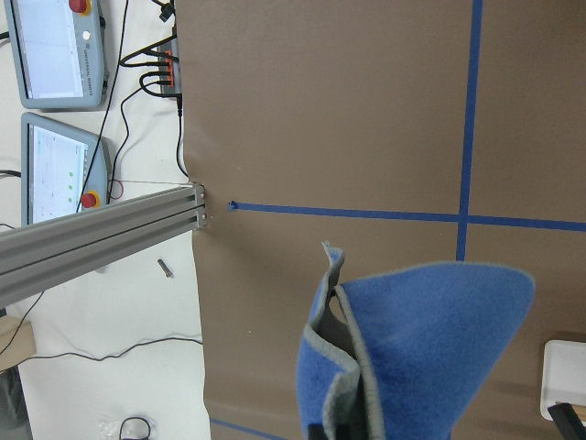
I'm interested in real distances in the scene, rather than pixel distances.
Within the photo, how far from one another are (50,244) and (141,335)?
57.1 cm

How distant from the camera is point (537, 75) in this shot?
1.493ft

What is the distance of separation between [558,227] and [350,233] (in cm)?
24.4

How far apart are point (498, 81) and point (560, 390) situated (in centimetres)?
38.1

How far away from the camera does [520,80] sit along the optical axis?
46.2 cm

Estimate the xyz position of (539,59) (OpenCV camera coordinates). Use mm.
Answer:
(262, -170, 451)

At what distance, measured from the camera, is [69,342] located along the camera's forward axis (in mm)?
1037

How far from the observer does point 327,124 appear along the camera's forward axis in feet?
1.82

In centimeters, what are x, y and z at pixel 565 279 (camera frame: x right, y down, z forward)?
(31.5, 7.0, 49.0)

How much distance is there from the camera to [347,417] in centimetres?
14.5

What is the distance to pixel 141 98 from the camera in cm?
78.4

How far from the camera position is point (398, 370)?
0.558ft

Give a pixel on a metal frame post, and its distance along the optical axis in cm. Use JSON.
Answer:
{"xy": [102, 237], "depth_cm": 47.7}

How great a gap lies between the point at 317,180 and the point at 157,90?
1.189ft

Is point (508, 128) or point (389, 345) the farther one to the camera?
point (508, 128)

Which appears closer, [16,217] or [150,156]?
[150,156]

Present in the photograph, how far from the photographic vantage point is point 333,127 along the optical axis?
0.55 metres

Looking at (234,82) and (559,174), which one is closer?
(559,174)
